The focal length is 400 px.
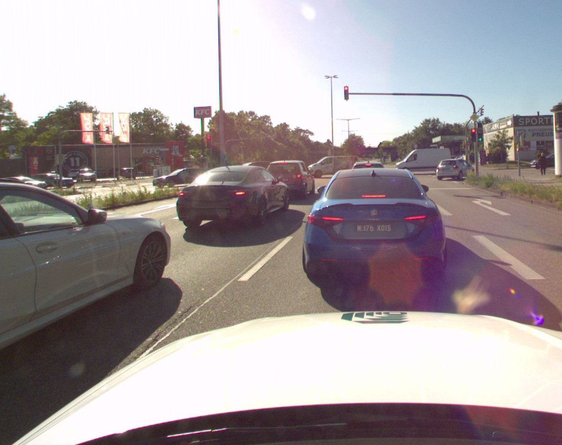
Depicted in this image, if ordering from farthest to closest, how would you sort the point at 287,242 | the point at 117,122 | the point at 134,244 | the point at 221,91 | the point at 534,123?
the point at 117,122
the point at 534,123
the point at 221,91
the point at 287,242
the point at 134,244

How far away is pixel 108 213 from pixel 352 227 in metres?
2.48

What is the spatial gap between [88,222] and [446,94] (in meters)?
22.5

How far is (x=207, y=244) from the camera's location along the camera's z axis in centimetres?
815

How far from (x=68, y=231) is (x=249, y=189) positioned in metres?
5.37

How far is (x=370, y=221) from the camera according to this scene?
4582mm

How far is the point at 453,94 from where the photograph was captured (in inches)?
870

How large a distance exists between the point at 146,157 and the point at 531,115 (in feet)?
215

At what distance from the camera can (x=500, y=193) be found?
51.2ft

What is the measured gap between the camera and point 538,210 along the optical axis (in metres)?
10.6

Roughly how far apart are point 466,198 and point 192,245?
1096cm

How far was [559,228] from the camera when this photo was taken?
7.72 meters

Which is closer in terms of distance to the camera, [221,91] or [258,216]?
[258,216]

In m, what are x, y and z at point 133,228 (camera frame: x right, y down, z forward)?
(-1.61, 0.03, 5.15)

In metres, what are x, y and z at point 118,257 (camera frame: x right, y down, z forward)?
(-1.65, 0.32, 4.90)

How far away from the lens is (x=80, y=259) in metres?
4.32

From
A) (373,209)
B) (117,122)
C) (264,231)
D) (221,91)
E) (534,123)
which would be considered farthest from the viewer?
(117,122)

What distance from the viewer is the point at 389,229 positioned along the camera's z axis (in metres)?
4.64

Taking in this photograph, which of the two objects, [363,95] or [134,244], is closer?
[134,244]

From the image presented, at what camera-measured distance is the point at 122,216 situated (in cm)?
511

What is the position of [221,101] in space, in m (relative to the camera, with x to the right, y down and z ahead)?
(-3.67, -7.79, 26.67)

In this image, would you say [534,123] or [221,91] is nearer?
[221,91]

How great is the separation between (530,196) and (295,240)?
32.1 ft
